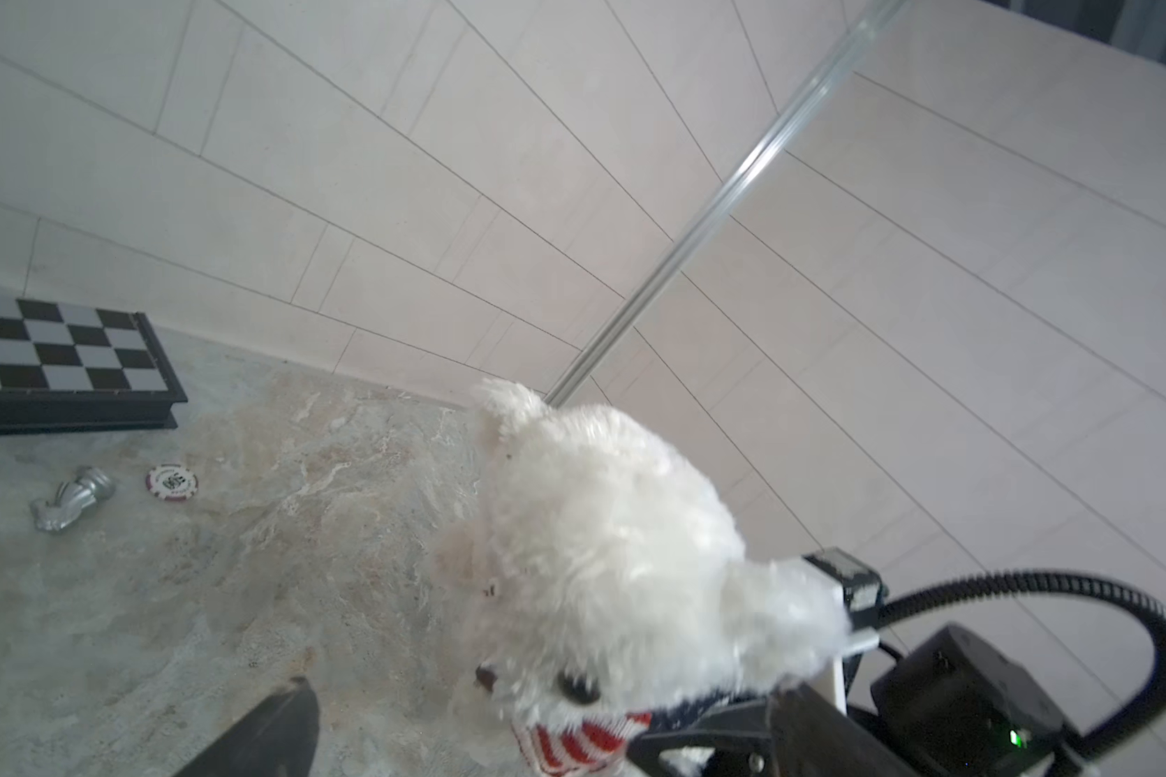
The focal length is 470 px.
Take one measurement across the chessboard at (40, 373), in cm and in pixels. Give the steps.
Real size ≈ 12.0 cm
Opposite edges: (40, 300), (40, 431)
Size in the image = 431 − 300 = 131 px
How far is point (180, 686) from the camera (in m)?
0.347
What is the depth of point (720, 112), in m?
0.740
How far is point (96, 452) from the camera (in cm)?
41.4
